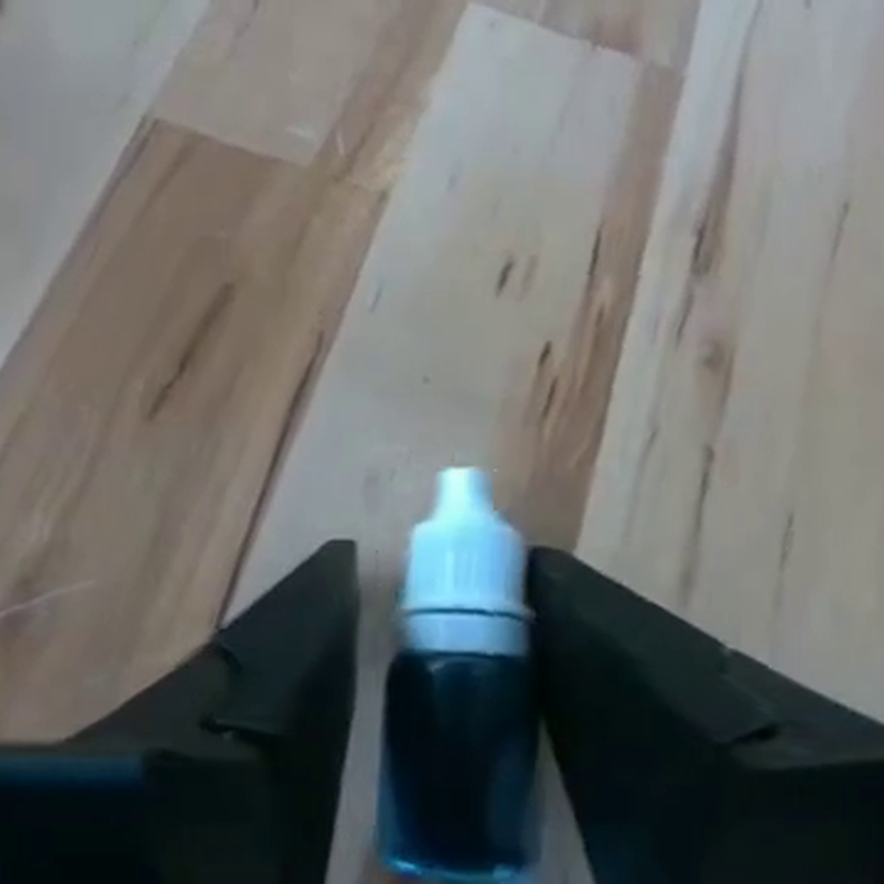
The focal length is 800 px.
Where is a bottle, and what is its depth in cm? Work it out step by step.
Location: (460, 732)
Edge pixels: (389, 675), (531, 675)
Apparent size = 531 - 389 = 142 px
Real size: about 1.6 cm
Distance from the camera = focal length * real size / apparent size = 800 * 1.6 / 142 = 9.0 cm
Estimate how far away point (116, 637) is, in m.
0.10
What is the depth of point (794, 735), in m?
0.06
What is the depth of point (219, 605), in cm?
9.9
